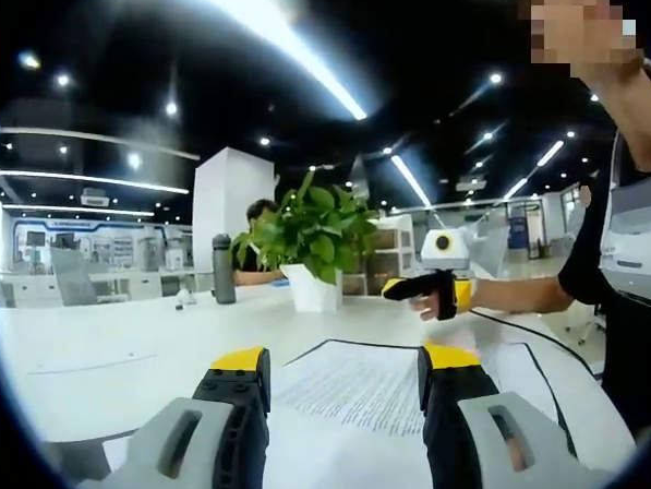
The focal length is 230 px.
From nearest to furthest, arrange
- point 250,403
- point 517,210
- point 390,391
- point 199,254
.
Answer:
point 250,403 → point 390,391 → point 199,254 → point 517,210

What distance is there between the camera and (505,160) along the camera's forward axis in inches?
141.29

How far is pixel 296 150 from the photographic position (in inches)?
148.30

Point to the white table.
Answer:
(115, 359)

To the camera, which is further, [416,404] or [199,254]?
[199,254]

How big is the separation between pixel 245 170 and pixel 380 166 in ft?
8.495

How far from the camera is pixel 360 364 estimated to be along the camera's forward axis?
10.61 inches

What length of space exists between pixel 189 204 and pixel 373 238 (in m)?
5.687

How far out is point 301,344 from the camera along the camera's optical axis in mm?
358

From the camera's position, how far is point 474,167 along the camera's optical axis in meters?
4.077

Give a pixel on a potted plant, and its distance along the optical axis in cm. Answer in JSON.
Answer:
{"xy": [311, 245], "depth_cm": 50.6}

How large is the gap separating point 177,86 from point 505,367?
3289 mm

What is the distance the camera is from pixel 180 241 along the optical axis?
482.6 cm

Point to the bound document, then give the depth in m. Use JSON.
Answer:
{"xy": [360, 385], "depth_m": 0.216}

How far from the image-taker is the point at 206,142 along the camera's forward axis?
315.3 cm

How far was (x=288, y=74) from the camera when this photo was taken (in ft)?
6.862

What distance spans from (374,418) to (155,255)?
3410 mm

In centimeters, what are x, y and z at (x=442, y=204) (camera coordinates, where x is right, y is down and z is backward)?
(292.3, -100.3, -523.1)

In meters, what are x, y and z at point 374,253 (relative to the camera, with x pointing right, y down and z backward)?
(0.146, 0.028, -0.679)

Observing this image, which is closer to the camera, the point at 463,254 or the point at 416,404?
the point at 416,404
